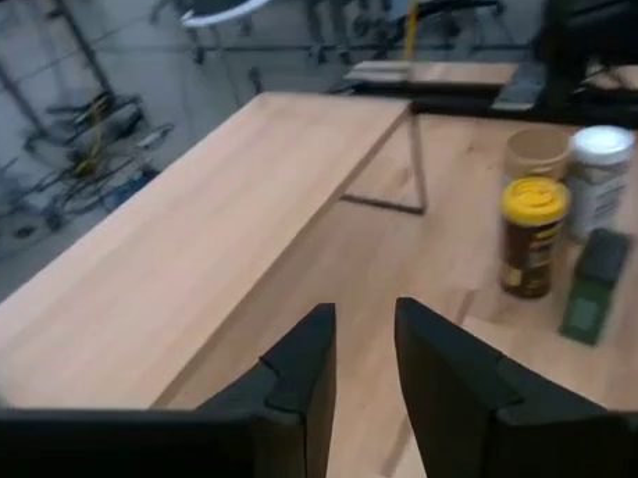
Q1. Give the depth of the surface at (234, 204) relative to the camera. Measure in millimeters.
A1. 383

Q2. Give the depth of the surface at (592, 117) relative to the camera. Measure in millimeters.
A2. 587

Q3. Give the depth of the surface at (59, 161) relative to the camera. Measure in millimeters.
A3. 2639

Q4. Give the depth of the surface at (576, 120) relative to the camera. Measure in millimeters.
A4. 600

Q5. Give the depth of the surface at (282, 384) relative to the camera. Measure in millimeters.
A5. 66

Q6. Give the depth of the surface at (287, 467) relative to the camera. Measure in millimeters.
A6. 55

